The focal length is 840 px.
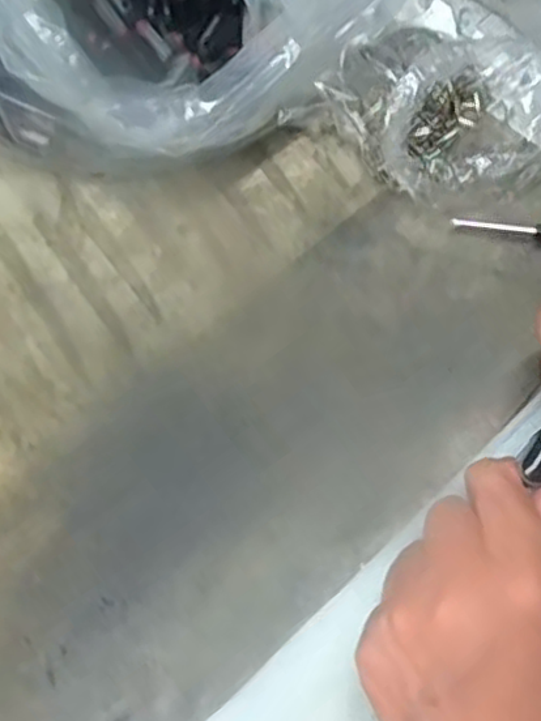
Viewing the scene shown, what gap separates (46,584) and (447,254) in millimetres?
209

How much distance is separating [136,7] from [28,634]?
0.905 ft

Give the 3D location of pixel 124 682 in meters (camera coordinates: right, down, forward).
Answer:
(-0.052, 0.119, 0.310)

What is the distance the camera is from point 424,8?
412mm

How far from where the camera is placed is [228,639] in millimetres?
311

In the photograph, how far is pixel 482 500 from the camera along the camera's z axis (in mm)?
269

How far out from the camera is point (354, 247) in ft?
1.19

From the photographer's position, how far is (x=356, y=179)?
373 millimetres

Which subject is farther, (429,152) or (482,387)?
(429,152)

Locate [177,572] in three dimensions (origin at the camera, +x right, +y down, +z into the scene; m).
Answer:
(-0.035, 0.083, 0.324)

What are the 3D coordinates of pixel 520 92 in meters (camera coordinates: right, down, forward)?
(0.112, -0.118, 0.371)

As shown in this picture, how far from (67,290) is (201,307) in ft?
0.20

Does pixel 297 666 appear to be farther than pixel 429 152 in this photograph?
No

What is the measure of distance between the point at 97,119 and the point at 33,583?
0.18m

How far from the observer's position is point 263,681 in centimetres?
29.4

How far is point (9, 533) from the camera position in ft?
1.13

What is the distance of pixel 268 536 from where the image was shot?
1.060ft

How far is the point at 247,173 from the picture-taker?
1.274 ft

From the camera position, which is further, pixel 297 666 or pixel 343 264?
pixel 343 264

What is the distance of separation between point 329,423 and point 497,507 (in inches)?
3.62

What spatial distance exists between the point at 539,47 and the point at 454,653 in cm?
28.7

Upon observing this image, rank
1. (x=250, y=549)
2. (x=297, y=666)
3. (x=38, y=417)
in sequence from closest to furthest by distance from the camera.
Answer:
1. (x=297, y=666)
2. (x=250, y=549)
3. (x=38, y=417)

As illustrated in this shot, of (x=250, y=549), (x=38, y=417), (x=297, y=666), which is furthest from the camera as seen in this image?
(x=38, y=417)
